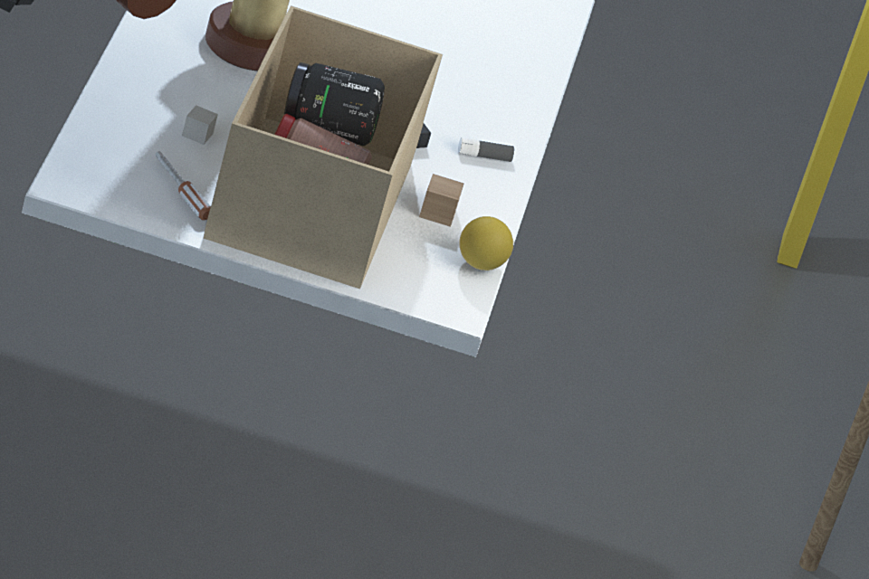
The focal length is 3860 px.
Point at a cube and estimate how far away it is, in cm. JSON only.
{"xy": [199, 125], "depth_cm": 481.1}
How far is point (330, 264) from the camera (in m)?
4.642
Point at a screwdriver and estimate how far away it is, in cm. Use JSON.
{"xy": [186, 190], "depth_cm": 470.1}
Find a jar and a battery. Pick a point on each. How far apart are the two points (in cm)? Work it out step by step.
Jar: at (336, 100), depth ≈ 469.5 cm
Battery: at (486, 149), depth ≈ 494.0 cm
Gap across the image ≈ 19.3 cm
Depth gap = 494.0 - 469.5 = 24.5 cm
Total distance = √(gap across the image² + depth gap²) = √(19.3² + 24.5²) = 31.2 cm
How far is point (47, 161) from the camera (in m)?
4.712
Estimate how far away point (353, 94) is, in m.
4.696
